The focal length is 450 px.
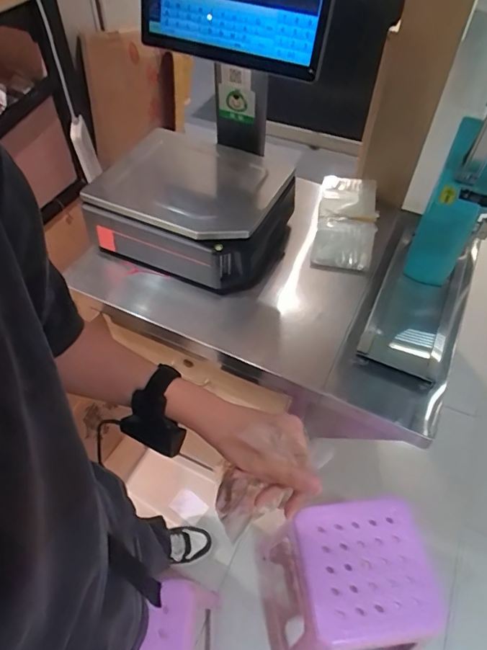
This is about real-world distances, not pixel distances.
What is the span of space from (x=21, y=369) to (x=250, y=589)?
1.246m

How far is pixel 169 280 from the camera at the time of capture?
0.981m

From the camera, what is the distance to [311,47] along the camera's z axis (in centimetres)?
83.3

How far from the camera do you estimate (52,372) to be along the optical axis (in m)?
0.341

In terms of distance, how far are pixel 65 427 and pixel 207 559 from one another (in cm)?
118.0

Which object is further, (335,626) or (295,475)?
(335,626)

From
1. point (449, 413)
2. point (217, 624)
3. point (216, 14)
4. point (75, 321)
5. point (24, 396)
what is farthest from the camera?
point (449, 413)

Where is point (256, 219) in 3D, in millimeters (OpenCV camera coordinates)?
(30, -250, 1073)

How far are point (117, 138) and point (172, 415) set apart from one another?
123.6cm

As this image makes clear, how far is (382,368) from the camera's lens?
0.856m

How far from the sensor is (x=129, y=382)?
0.477m

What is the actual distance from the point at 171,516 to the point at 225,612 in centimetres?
30.5

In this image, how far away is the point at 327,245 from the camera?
104.4 cm

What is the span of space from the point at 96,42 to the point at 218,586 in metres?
1.628

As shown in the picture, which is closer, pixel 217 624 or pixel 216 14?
pixel 216 14

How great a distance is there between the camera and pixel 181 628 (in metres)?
0.854

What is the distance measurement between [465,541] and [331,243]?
103.9cm

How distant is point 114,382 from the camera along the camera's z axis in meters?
0.479

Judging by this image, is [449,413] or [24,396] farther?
[449,413]

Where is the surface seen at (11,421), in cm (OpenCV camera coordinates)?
(-15.3, 6.3, 29.9)

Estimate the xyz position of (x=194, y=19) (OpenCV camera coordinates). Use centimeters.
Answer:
(-9.4, -58.9, 87.3)

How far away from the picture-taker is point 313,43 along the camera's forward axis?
822 mm

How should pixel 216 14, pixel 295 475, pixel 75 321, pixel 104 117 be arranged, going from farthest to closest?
1. pixel 104 117
2. pixel 216 14
3. pixel 75 321
4. pixel 295 475
